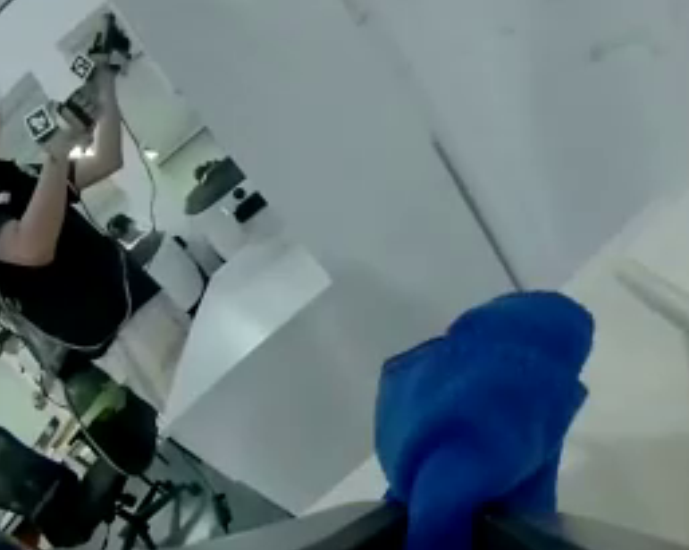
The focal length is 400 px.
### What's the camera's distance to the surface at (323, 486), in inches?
27.6 in.

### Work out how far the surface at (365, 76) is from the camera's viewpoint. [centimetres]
54.3 cm.

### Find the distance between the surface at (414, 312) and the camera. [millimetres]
649 mm.

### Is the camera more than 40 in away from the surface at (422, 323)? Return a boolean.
False

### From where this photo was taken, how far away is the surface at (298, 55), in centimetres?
52.2 cm.

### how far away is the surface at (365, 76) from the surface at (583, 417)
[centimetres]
51.6 cm.

